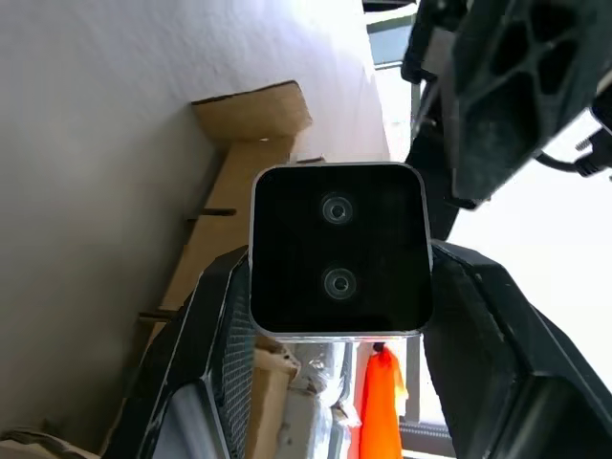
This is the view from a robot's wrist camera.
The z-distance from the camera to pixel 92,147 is 124 millimetres.
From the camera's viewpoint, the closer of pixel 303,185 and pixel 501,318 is pixel 501,318.
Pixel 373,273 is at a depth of 88 millimetres.
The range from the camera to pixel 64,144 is 115 millimetres.
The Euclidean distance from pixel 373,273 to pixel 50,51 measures 114 millimetres.
